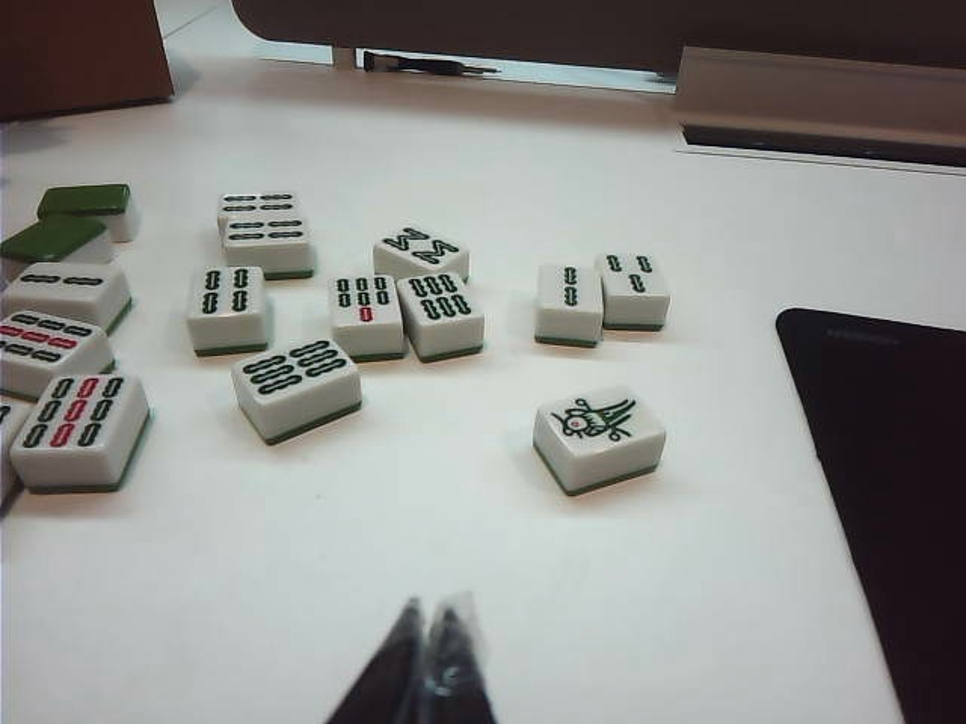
Determine the physical width of the bird-marked tile. [inches] Answer in JSON.

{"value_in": 2.0}

